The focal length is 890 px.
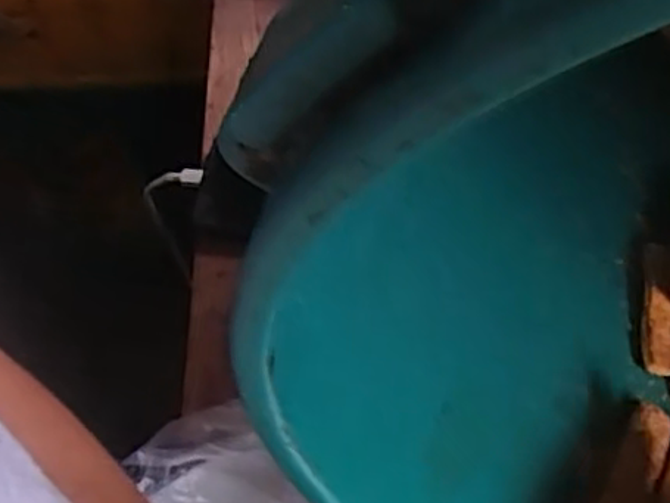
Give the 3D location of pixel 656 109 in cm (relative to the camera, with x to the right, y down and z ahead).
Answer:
(20.3, -9.0, 55.5)

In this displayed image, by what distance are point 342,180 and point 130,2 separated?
2.218 feet

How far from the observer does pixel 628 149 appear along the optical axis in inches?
20.85

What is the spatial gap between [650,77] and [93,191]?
868 mm

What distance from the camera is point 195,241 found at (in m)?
0.54

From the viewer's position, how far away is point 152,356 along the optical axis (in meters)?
1.33

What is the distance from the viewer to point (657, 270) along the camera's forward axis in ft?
1.53

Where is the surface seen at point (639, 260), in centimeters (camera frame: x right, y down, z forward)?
(16.4, 0.3, 48.4)

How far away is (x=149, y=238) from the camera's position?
1274 millimetres

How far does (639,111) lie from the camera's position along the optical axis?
54.8 centimetres

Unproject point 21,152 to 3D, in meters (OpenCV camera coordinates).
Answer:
(-0.431, -0.138, 1.214)

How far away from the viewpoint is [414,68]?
14.9cm

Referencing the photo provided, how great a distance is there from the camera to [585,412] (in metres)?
0.43

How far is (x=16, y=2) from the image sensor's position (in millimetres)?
796
